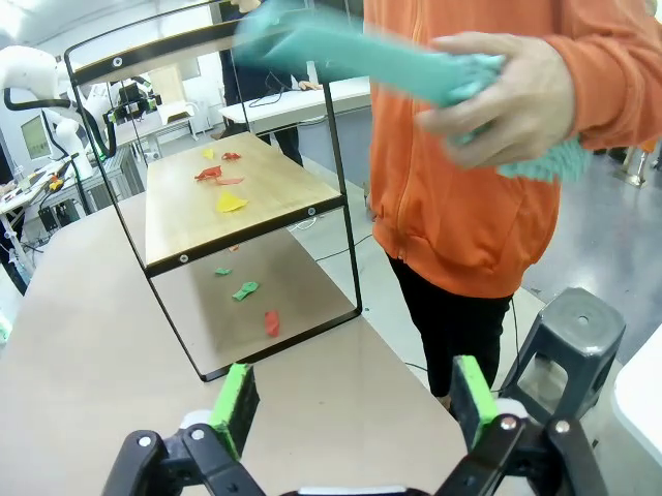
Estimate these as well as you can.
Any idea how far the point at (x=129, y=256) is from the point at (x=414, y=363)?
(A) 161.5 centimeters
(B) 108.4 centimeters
B
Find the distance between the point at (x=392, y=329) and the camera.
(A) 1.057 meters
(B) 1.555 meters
B
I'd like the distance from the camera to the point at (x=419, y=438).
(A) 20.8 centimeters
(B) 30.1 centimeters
B
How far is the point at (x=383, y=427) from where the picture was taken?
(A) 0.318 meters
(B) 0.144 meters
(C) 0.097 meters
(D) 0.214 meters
A
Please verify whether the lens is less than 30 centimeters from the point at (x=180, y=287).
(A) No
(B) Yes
A
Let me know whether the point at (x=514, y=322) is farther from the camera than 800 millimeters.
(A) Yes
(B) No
A
